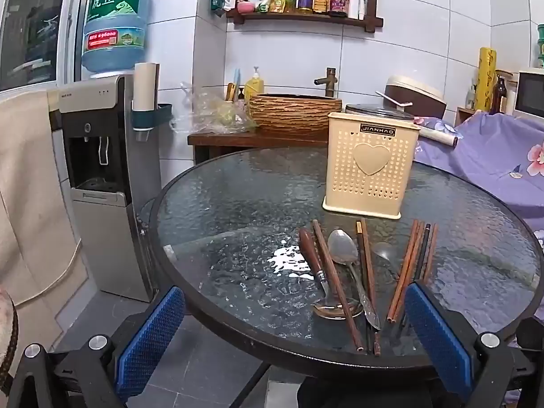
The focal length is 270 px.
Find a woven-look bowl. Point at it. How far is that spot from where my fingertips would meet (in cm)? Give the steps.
Where the fingertips would meet: at (295, 277), depth ≈ 13.1 cm
Woven-look bowl: at (294, 113), depth ≈ 95.6 cm
Ahead = object depth - fingertip depth = 95.6 - 13.1 = 82.5 cm
Right of the fingertips ≈ -0.4 cm
Down from the fingertips ≈ -36.9 cm
Distance = sqrt(ahead^2 + right^2 + down^2) = sqrt(82.5^2 + (-0.4)^2 + (-36.9)^2) = 90.4 cm
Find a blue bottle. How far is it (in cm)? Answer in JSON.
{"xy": [117, 23], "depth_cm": 64.0}
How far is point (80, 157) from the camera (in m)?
0.809
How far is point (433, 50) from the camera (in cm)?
116.7
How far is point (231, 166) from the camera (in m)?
0.653
